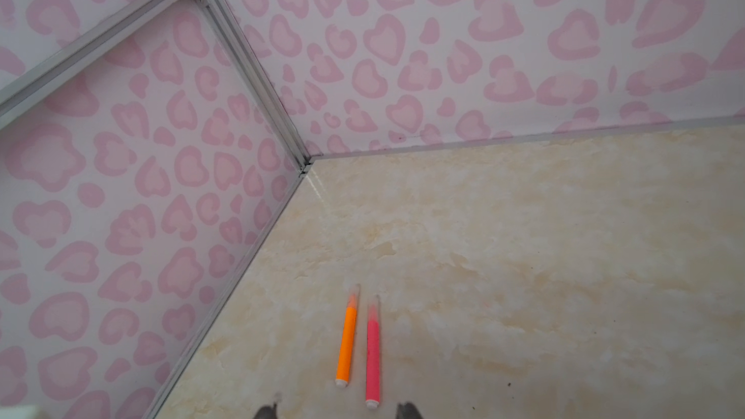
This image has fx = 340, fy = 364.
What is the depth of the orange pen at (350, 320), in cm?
45.2
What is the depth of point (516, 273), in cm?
41.4
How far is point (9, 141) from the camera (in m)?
0.44
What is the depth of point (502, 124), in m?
0.58
